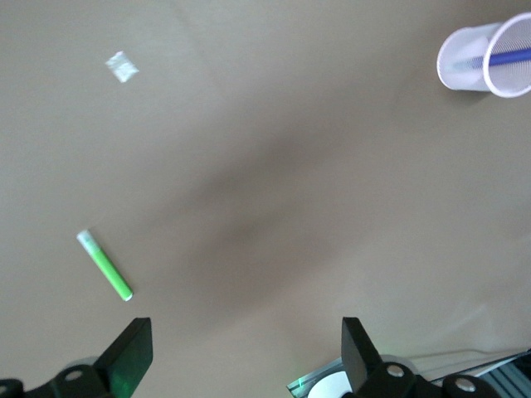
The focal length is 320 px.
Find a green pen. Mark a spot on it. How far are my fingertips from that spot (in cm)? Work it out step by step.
Where the fingertips would meet: pixel (247, 324), depth ≈ 16.4 cm
Green pen: pixel (89, 244), depth ≈ 47.7 cm
Forward = object depth - fingertip depth = 47.7 - 16.4 = 31.3 cm
Right of the fingertips ≈ -25.7 cm
Down from the fingertips ≈ 0.0 cm
Distance = sqrt(forward^2 + right^2 + down^2) = sqrt(31.3^2 + (-25.7)^2 + 0.0^2) = 40.5 cm
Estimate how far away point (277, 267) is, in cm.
54.6
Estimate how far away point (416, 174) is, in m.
0.521
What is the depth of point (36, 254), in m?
0.476
